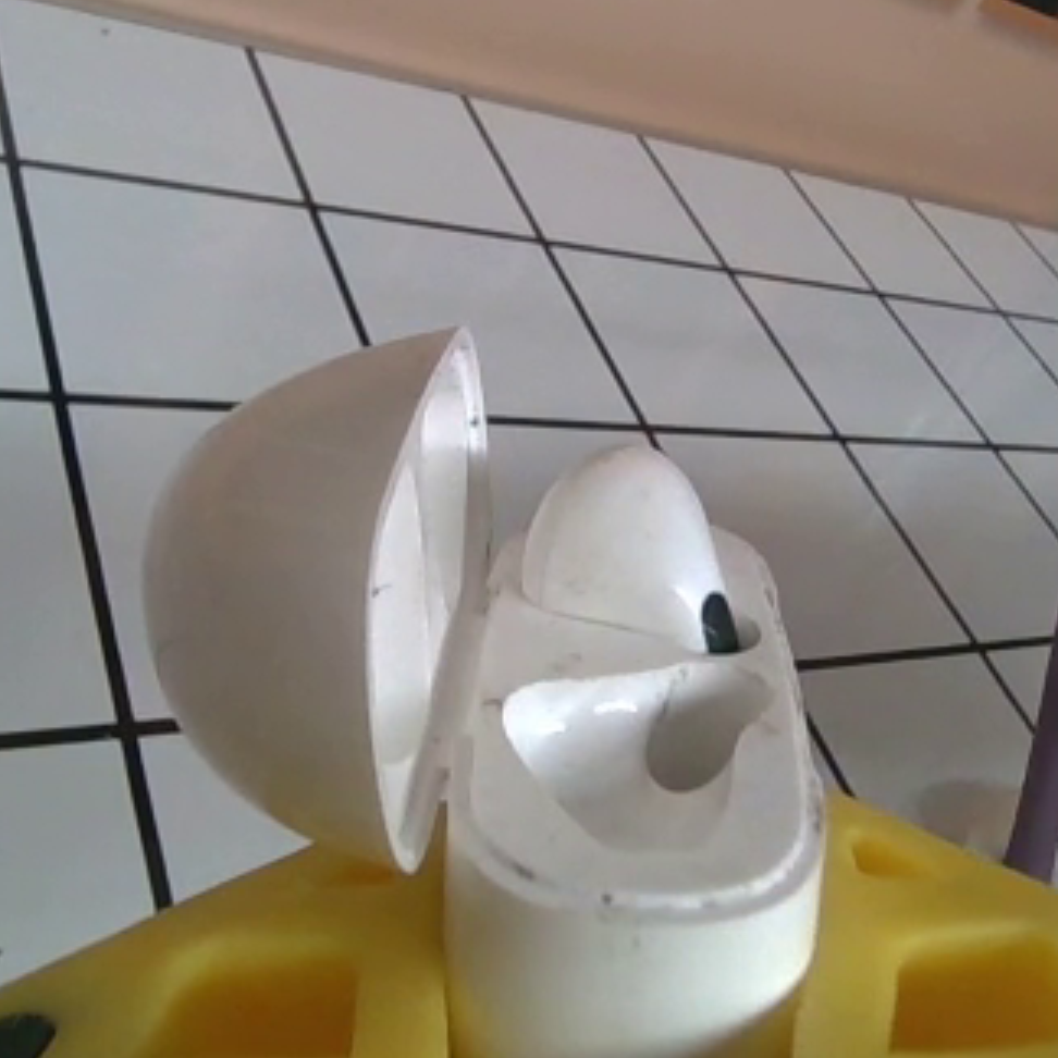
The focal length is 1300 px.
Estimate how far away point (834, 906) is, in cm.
7.5
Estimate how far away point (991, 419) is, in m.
0.596
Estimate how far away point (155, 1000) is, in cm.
6.8
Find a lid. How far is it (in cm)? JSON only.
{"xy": [318, 530], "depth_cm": 7.6}
